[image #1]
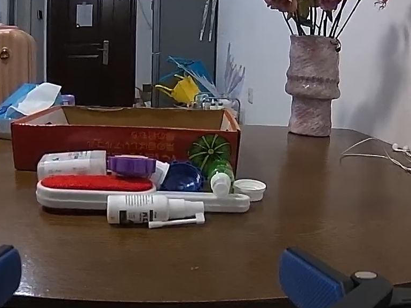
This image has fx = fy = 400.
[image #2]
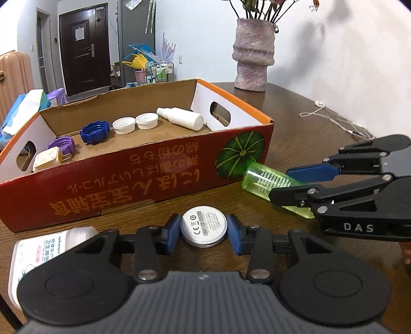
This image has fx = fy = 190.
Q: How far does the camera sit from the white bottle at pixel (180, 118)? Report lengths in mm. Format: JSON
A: {"result_mm": 308}
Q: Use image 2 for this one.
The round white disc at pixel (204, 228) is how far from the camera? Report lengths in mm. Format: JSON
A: {"result_mm": 150}
